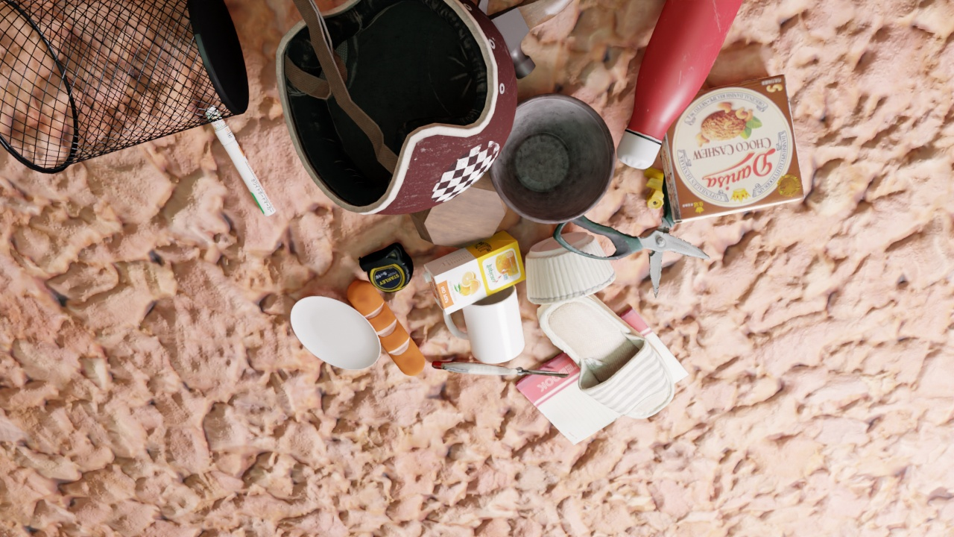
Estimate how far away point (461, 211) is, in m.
0.824
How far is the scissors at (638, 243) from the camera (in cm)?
82.2
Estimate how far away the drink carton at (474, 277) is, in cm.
87.4
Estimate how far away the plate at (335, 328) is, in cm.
93.6
